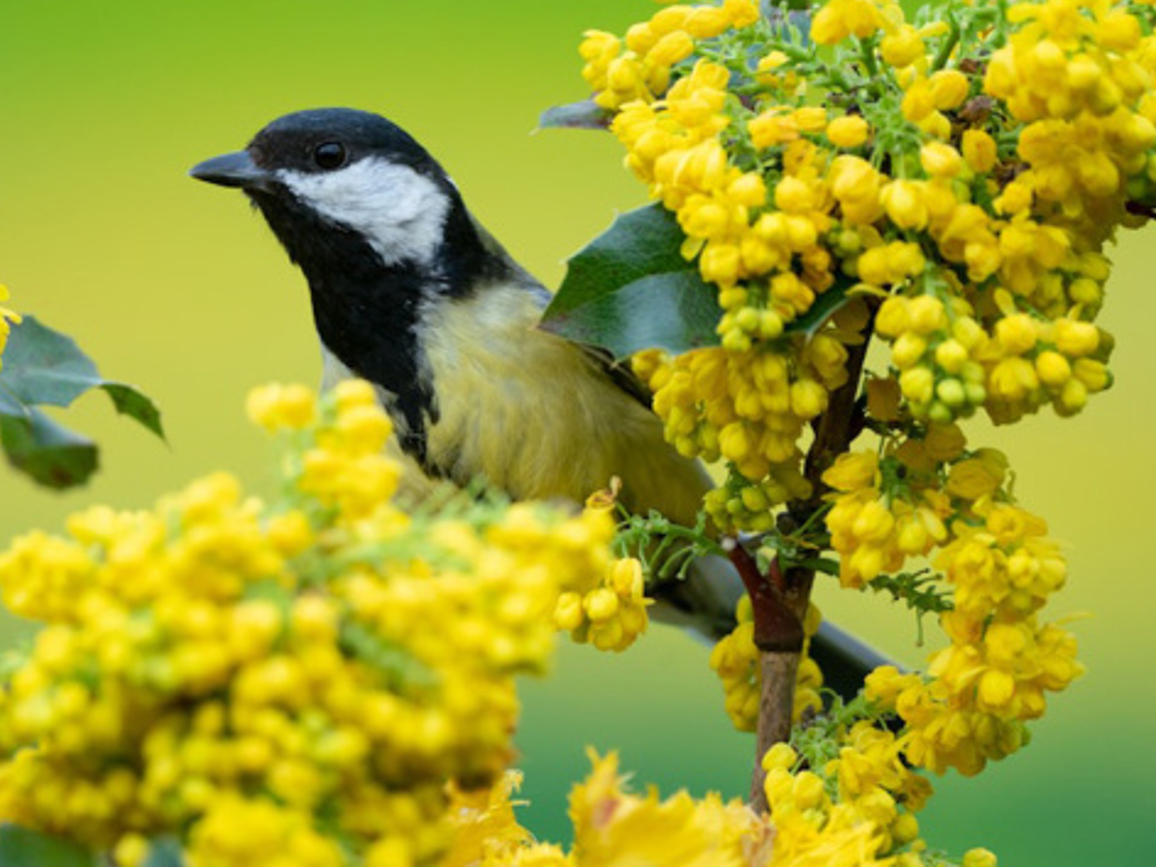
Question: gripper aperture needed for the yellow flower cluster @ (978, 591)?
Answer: about 3 centimetres

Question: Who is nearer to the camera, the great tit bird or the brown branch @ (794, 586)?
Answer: the brown branch

